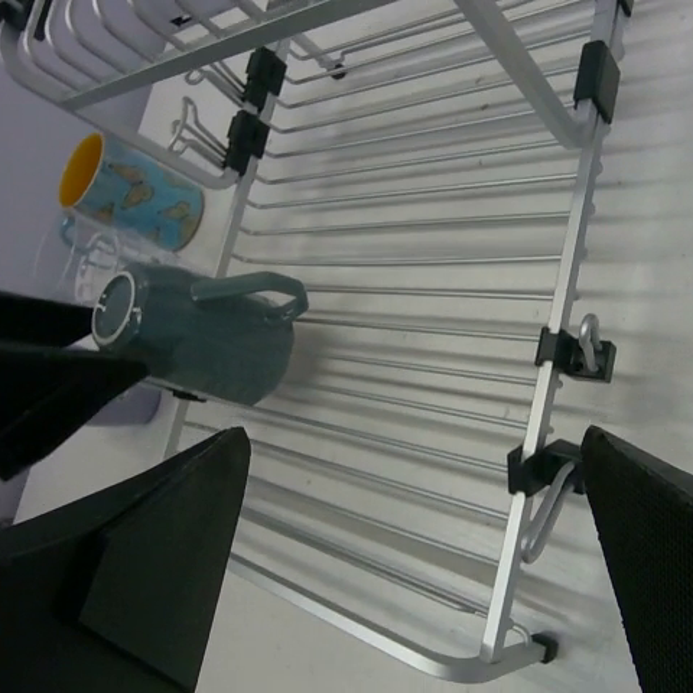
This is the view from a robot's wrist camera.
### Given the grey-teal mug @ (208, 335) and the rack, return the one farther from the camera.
rack

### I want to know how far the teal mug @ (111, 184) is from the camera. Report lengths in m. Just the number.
0.537

